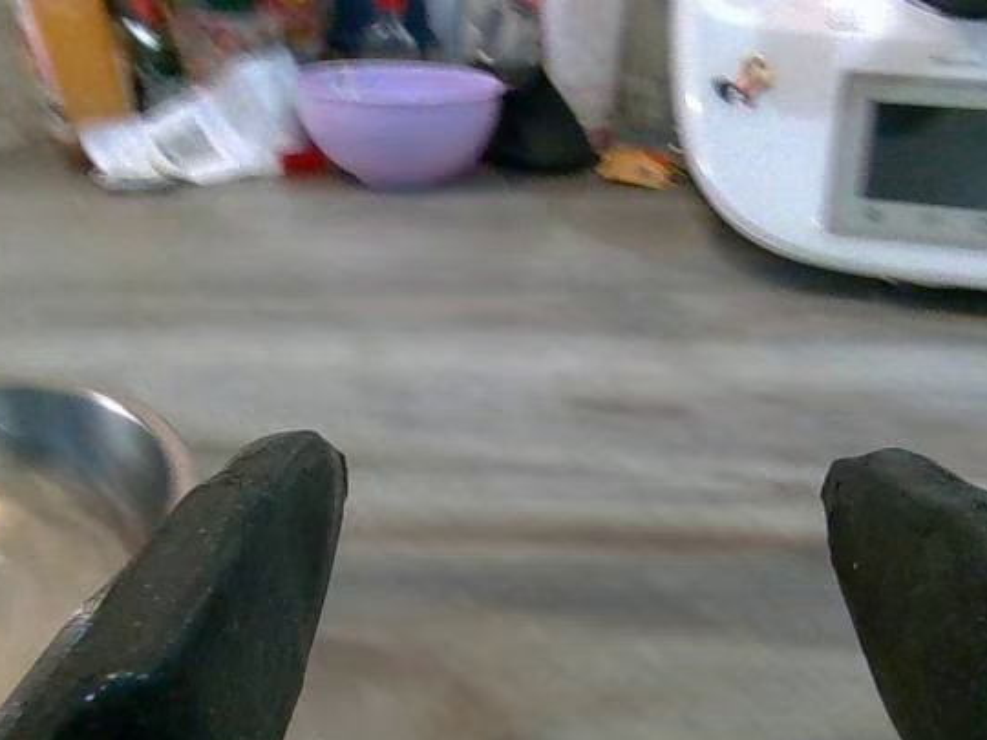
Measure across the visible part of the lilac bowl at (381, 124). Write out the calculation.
Physical span ~ 12.7 cm
Edge pixels: (304, 124), (496, 124)
Apparent span = 496 - 304 = 192 px
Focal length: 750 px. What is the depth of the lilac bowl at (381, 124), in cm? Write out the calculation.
Distance = focal length * physical span / apparent span = 750 * 12.7 / 192 = 49.6 cm
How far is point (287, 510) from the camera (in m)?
0.081
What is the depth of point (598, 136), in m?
0.578
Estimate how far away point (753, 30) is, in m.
0.383
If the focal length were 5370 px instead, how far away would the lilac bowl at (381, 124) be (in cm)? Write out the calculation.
Distance = focal length * physical span / apparent span = 5370 * 12.7 / 192 = 355.2 cm
